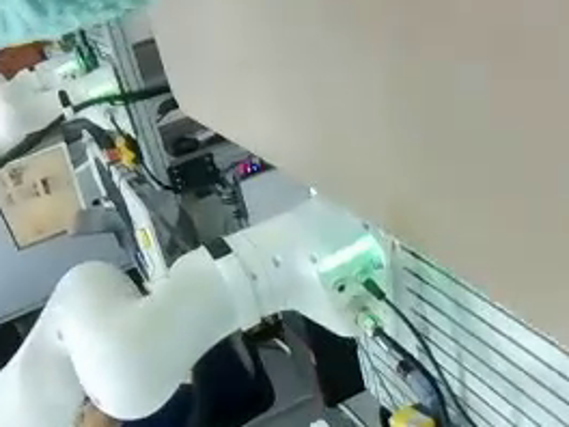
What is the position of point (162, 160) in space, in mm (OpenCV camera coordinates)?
(-369, -164, 2354)

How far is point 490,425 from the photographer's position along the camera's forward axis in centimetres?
84.3

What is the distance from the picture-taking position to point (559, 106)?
345 mm

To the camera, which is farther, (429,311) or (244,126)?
(429,311)

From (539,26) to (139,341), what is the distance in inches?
24.00

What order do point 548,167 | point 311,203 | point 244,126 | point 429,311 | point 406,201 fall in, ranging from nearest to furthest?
point 548,167 < point 406,201 < point 244,126 < point 429,311 < point 311,203

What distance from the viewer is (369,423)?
4.060 ft

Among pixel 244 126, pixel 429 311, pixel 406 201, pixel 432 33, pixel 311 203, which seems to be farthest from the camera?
pixel 311 203

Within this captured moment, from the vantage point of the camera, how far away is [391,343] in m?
0.945

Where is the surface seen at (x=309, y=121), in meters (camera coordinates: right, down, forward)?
(0.020, -0.076, 0.643)

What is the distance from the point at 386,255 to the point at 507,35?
0.582 meters

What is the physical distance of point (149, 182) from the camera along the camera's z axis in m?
2.447

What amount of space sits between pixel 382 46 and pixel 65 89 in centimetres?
198.8

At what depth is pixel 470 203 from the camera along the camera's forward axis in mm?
453

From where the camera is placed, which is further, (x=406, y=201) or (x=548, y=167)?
(x=406, y=201)

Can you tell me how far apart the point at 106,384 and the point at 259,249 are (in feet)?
0.777

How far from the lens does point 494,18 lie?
367mm

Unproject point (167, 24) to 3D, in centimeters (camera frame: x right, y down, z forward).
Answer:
(-14.7, -23.9, 95.8)

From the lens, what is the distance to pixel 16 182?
2890 mm

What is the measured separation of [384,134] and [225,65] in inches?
12.37

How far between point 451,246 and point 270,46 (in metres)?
0.263

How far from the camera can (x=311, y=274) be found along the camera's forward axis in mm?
914

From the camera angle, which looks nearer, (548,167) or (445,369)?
(548,167)
